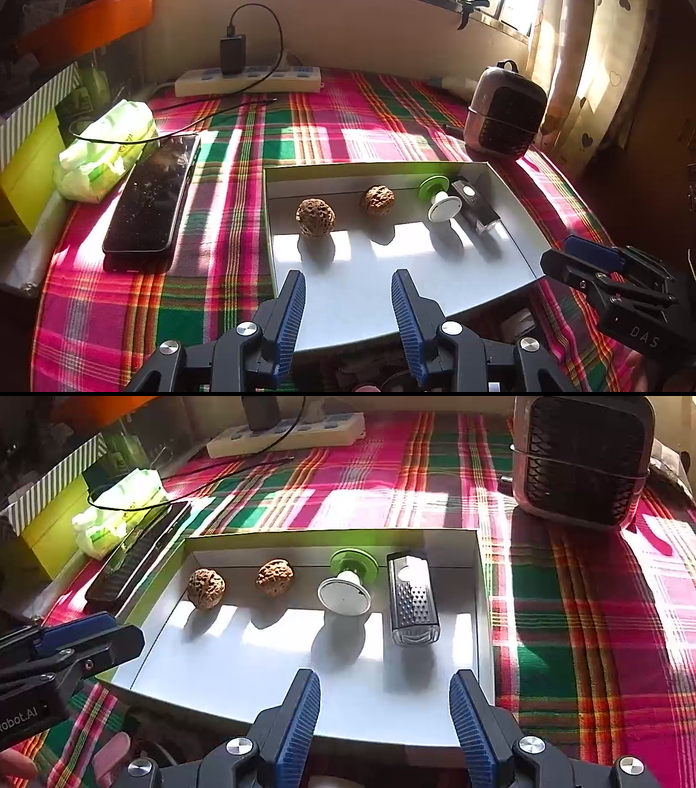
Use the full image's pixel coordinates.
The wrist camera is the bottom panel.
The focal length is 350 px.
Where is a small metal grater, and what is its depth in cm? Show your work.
Location: (412, 599)
Edge pixels: (390, 601), (432, 598)
Apparent size = √((432 - 390)² + (601 - 598)²) = 42 px
Actual size ≈ 2.6 cm
Distance from the camera = focal length × actual size / apparent size = 350 × 2.6 / 42 = 21.7 cm
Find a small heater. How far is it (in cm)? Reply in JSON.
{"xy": [583, 449], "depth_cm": 21.8}
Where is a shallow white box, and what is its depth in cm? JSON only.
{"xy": [247, 665], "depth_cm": 21.2}
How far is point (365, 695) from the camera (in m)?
0.191
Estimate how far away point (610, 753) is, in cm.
14.4
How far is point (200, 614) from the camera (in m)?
0.248
